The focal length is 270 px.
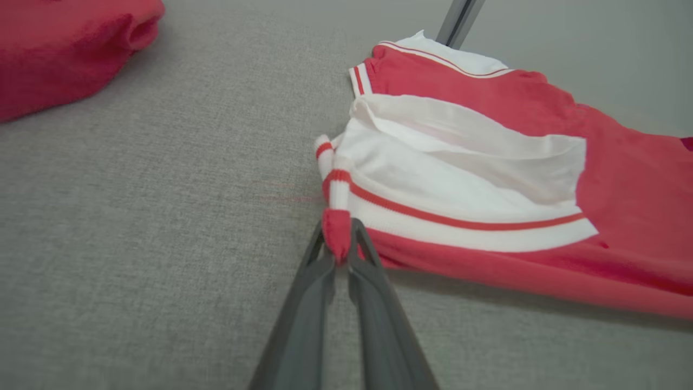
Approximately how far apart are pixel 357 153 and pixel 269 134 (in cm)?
5.7

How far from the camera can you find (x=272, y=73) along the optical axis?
0.673 feet

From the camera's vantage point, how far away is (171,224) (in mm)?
124

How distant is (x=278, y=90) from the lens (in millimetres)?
193

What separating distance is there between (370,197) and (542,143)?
0.495ft

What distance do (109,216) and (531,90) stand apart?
336mm

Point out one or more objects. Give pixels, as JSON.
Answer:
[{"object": "sleeve cuff", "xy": [337, 239]}]

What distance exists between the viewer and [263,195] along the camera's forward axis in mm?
141

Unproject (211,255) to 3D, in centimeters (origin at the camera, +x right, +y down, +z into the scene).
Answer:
(-6.1, 2.3, 12.0)

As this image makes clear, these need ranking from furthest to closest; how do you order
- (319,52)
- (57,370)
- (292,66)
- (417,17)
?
(417,17), (319,52), (292,66), (57,370)

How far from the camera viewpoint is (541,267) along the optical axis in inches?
5.18

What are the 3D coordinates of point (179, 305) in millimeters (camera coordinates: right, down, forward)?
(-69, 41, 109)

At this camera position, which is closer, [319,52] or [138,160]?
[138,160]

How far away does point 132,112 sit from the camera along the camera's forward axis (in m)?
0.156

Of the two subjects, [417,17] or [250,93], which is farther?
[417,17]

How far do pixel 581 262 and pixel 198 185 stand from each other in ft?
0.699

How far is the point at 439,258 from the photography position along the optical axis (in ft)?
0.417

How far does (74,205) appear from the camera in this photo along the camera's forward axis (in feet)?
0.394
